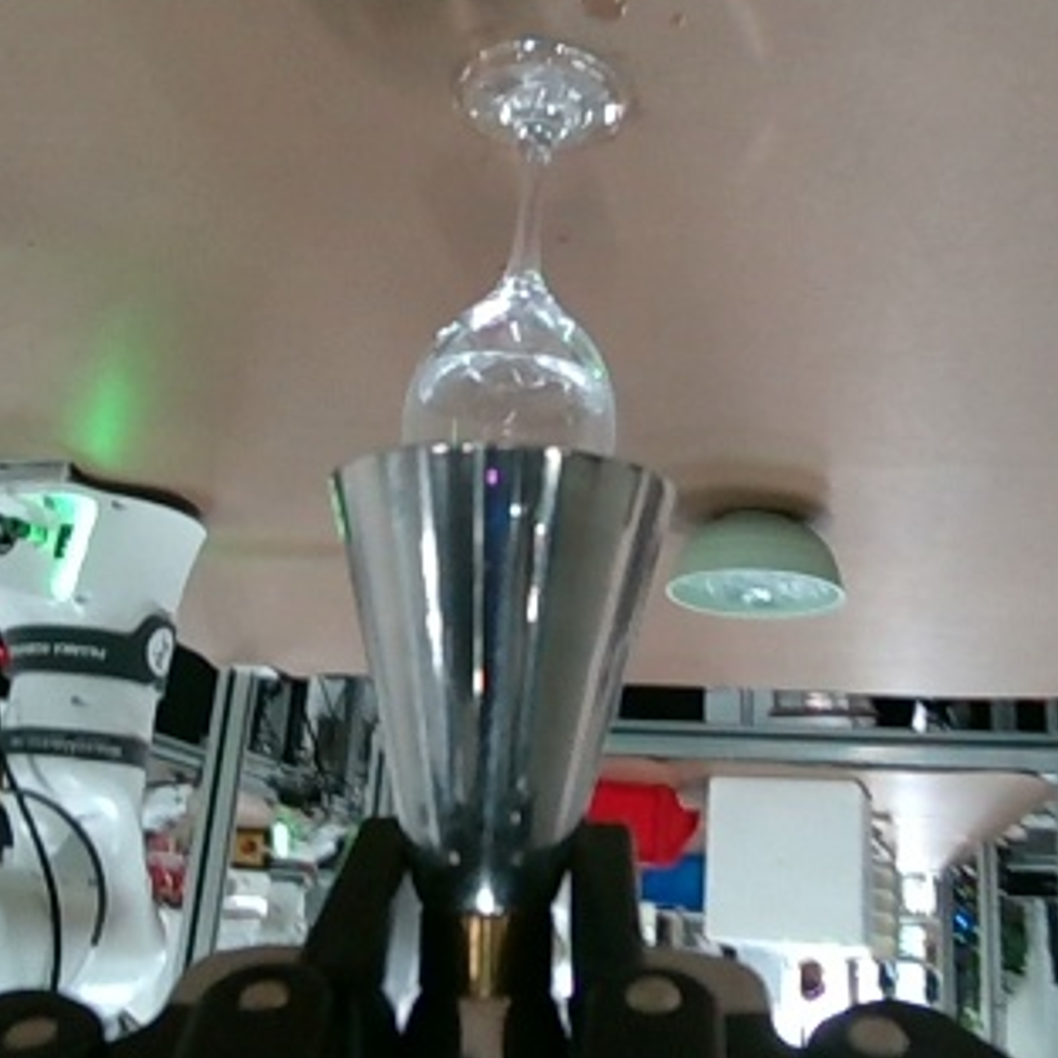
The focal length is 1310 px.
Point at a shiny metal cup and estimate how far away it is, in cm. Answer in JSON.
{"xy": [505, 562], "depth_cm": 14.0}
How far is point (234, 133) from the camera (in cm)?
55.9
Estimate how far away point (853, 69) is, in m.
0.493
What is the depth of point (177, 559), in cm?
106.7
